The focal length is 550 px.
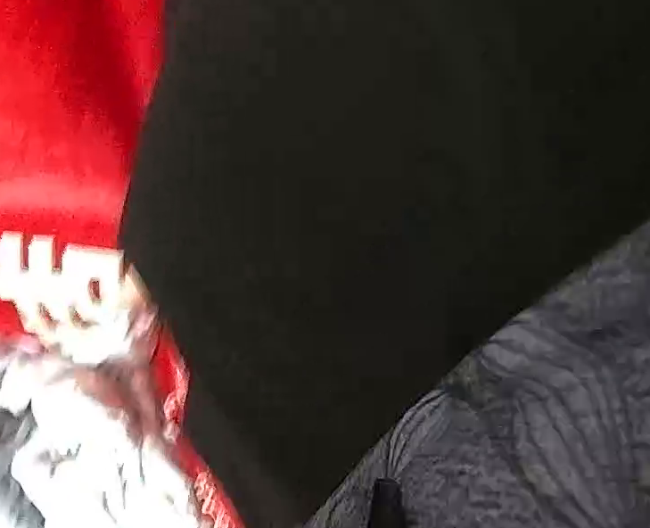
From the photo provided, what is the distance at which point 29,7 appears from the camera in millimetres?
374

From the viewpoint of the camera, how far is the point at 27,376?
78.1cm

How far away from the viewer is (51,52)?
422mm

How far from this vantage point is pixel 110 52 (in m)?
0.448

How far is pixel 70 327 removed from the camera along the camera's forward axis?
30.69 inches

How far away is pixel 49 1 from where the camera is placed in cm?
37.6

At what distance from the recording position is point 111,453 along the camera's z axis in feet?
2.560

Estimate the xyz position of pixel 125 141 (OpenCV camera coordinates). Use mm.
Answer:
(-216, -136, 557)

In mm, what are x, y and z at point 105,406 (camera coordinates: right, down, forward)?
(-339, 200, 769)

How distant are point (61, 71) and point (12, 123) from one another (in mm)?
95

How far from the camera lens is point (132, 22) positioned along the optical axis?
42.5 centimetres

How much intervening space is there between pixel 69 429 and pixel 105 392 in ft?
0.283

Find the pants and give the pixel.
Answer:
[521, 62]
